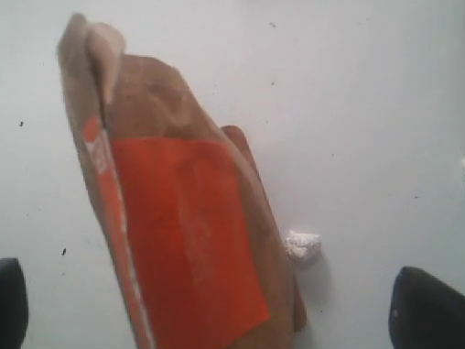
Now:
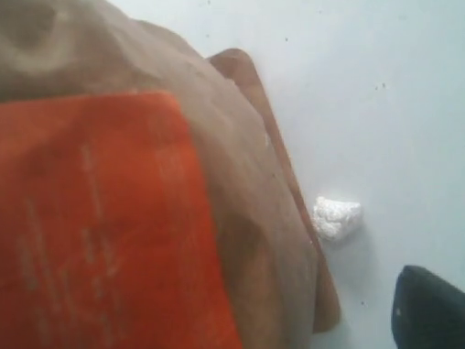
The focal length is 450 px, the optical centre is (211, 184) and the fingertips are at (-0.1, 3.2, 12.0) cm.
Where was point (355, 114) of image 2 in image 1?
[314, 173]
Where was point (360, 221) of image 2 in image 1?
[319, 248]
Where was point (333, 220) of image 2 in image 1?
[301, 245]
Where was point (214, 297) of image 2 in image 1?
[249, 264]
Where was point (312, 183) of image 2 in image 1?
[284, 220]
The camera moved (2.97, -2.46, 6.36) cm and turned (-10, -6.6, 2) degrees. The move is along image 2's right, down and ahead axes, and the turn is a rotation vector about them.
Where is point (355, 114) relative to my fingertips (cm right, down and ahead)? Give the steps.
Match in image 1: (314, 173)
Lens distortion: small
Corrected for the turn = (314, 173) rotated by (10, 6.6, -2) degrees = (371, 87)
Parallax in y = 87 - 114 = -27 px
Pixels from centre = 87 - 184 = -97 px
Depth = (focal length * move down - pixels from centre * move ahead) / parallax = (450 * (-2.46) - (-97) * 6.36) / (-27) = (-1107 - (-616.92)) / (-27) = -490.08 / (-27) = 18.2 cm
Right of the camera = (x - centre x) * depth / focal length = (355 - 211) * 18.2 / 450 = 5.8 cm
Down from the camera = (y - centre y) * depth / focal length = (114 - 184) * 18.2 / 450 = -2.8 cm
Offset = (right, down, depth) - fingertips = (5.8, -2.8, 18.2) - (-0.1, 3.2, 12.0) = (5.9, -6.0, 6.2) cm
Would the fingertips close on that exact spot? no
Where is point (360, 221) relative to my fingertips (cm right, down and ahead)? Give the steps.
Match in image 1: (319, 248)
Lens distortion: small
Corrected for the turn = (319, 248) rotated by (10, 6.6, -2) degrees = (375, 165)
Parallax in y = 165 - 221 = -56 px
Pixels from centre = 165 - 184 = -19 px
Depth = (focal length * move down - pixels from centre * move ahead) / parallax = (450 * (-2.46) - (-19) * 6.36) / (-56) = (-1107 - (-120.84)) / (-56) = -986.16 / (-56) = 17.6 cm
Right of the camera = (x - centre x) * depth / focal length = (360 - 211) * 17.6 / 450 = 5.8 cm
Down from the camera = (y - centre y) * depth / focal length = (221 - 184) * 17.6 / 450 = 1.4 cm
Offset = (right, down, depth) - fingertips = (5.8, 1.4, 17.6) - (-0.1, 3.2, 12.0) = (5.9, -1.8, 5.6) cm
Would the fingertips close on that exact spot? no
